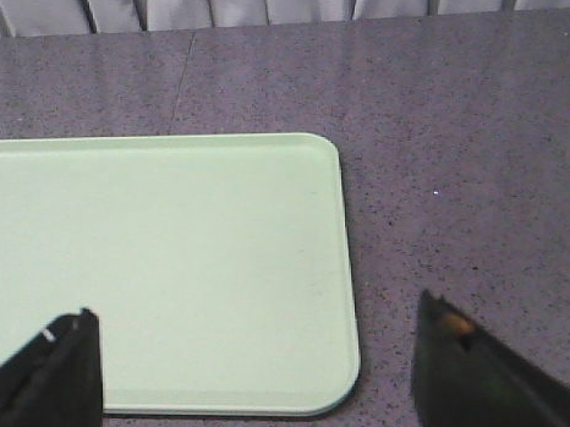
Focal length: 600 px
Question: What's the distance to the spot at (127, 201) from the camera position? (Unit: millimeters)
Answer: 466 mm

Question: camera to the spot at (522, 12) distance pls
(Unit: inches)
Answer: 28.4 in

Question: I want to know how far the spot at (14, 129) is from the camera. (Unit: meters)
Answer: 0.559 m

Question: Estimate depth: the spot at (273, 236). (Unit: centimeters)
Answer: 43.8 cm

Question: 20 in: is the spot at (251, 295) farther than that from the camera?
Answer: no

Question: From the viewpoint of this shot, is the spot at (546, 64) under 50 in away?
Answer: yes

